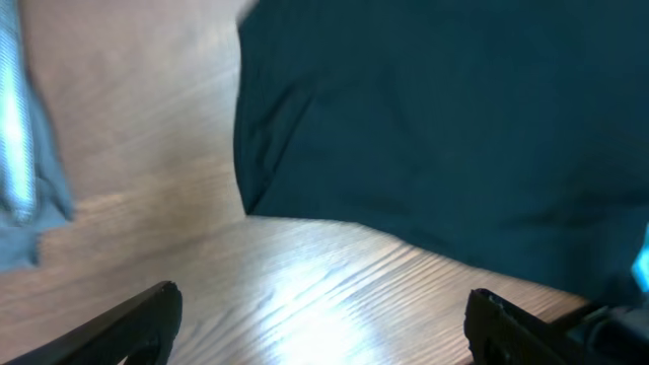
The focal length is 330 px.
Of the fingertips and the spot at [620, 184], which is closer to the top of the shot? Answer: The spot at [620, 184] is nearer the top of the shot than the fingertips.
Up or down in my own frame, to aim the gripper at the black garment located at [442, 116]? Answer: The gripper should go down.
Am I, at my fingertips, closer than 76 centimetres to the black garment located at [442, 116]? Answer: yes
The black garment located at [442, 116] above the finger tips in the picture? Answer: Yes.
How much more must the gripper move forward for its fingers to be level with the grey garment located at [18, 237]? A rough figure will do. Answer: Roughly 16 centimetres ahead of the tips.
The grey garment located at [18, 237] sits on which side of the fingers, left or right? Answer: It's left for the grey garment located at [18, 237].
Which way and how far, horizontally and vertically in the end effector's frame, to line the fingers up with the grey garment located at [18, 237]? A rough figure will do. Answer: It's 27 centimetres left and 10 centimetres down.
